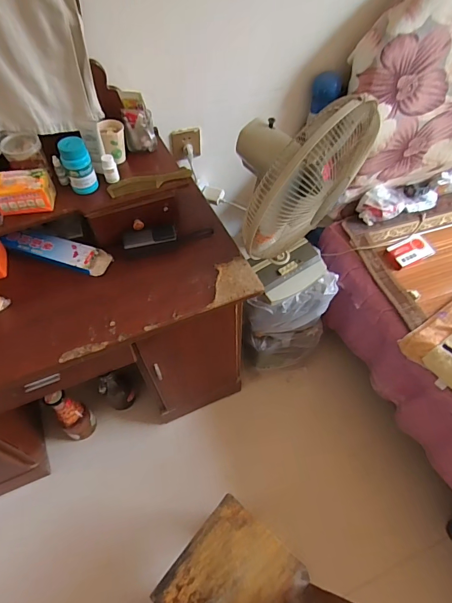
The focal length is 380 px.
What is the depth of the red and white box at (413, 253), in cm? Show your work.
Opposite edges: (389, 260), (428, 243)
Physical span ≈ 14.1 cm
Span in the image = √((428 − 389)² + (260 − 243)²) = 43 px
Distance = focal length × physical span ÷ span in the image = 380 × 14.1 ÷ 43 = 124.6 cm
